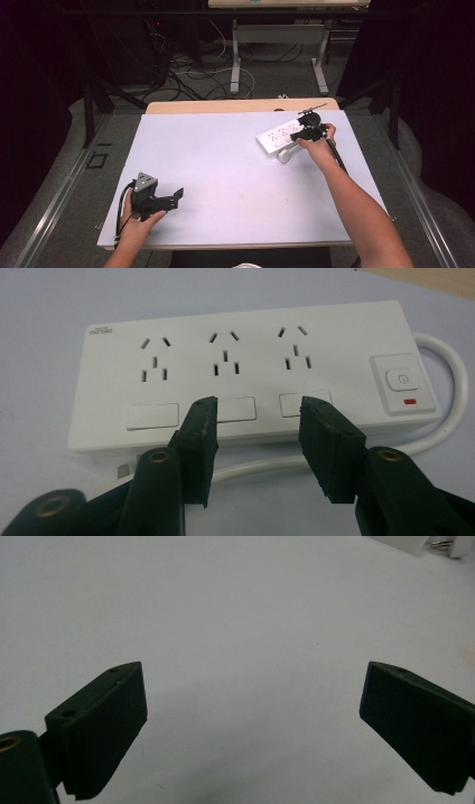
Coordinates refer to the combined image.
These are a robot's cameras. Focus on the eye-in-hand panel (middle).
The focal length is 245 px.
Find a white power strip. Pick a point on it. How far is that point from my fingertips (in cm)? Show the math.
Where the fingertips would meet: at (256, 416), depth ≈ 11.2 cm
White power strip: at (252, 373), depth ≈ 14.7 cm
Ahead = object depth - fingertip depth = 14.7 - 11.2 = 3.5 cm
Right of the fingertips ≈ 0.1 cm
Down from the fingertips ≈ -2.3 cm
Total distance = √(ahead² + right² + down²) = √(3.5² + 0.1² + (-2.3)²) = 4.2 cm
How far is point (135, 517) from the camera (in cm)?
5.1
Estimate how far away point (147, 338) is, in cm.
15.8
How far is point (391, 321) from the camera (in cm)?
15.7
